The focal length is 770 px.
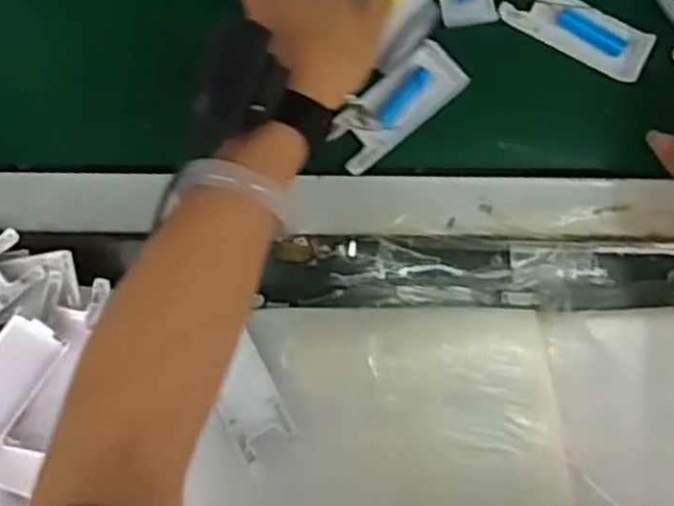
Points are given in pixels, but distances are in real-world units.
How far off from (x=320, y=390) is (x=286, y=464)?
4.9 cm

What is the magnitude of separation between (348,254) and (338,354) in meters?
0.065

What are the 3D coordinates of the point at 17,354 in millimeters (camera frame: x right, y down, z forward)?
(-192, 59, 468)

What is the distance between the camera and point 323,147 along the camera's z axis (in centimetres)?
52.2

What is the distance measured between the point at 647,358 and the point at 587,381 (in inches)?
1.69

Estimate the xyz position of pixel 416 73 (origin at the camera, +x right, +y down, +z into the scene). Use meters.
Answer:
(0.055, -0.125, 0.520)

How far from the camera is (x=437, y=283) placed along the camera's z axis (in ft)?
1.766

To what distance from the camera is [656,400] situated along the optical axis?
53.3cm

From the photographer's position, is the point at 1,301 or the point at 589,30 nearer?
the point at 1,301

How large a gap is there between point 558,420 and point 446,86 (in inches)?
9.00

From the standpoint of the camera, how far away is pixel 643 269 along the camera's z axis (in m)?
0.548

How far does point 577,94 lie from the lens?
1.839 ft

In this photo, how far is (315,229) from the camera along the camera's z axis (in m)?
0.528

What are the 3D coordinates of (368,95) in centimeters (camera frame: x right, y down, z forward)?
(2.1, -11.0, 52.2)

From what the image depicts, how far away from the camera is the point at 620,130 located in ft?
1.788

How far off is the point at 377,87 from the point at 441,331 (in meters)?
0.170

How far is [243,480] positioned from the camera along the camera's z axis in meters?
0.503

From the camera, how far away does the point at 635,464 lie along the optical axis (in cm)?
53.1

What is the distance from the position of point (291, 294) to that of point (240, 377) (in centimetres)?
6.3

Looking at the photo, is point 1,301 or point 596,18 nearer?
point 1,301
